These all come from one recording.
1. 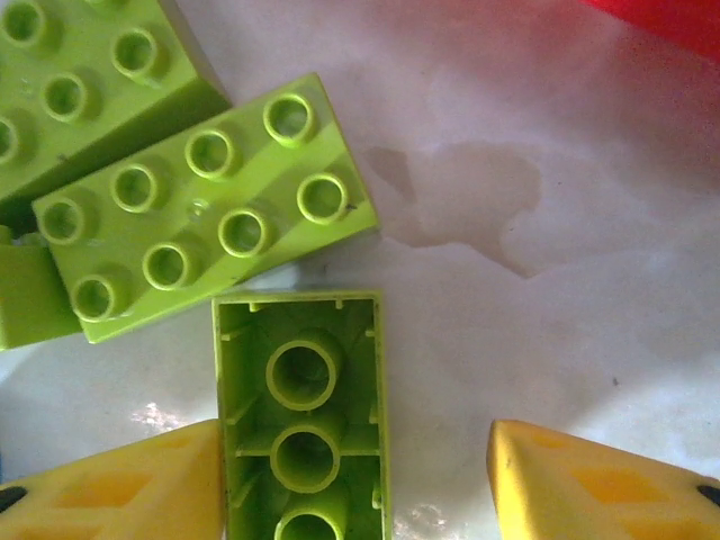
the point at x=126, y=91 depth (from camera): 8.5 centimetres.
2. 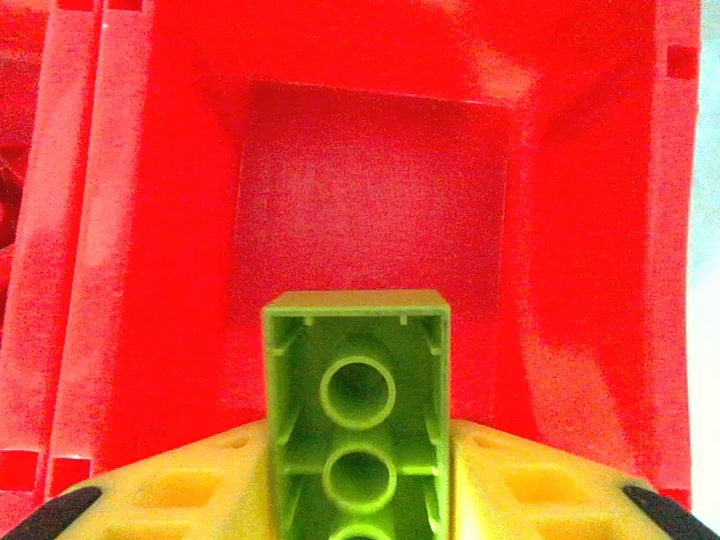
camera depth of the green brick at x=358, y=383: 8.9 centimetres.
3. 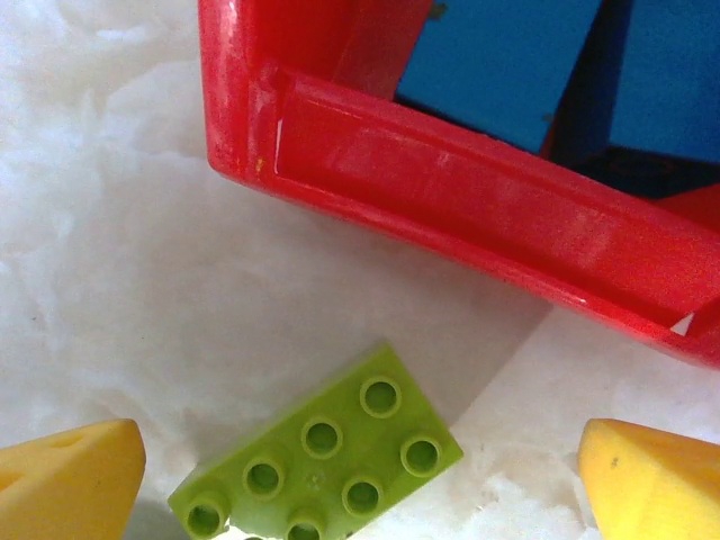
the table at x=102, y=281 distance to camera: 12.2 centimetres.
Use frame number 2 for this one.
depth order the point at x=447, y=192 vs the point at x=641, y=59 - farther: The point at x=447, y=192.
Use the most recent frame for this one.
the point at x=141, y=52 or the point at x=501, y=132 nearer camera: The point at x=501, y=132.
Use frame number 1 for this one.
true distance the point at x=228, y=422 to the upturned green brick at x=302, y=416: 1.5 centimetres.
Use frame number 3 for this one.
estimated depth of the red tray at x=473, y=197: 8.3 centimetres.
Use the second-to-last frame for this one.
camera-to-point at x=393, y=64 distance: 14.2 centimetres.
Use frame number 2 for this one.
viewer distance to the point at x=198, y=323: 12.4 centimetres.
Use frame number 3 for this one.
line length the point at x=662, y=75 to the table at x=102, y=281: 14.3 centimetres.
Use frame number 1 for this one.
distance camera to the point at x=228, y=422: 8.7 centimetres.
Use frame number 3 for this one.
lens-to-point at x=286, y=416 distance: 10.3 centimetres.
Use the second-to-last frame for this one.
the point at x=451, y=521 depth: 8.4 centimetres.
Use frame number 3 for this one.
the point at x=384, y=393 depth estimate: 10.2 centimetres.
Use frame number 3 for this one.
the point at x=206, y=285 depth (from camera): 12.2 centimetres.
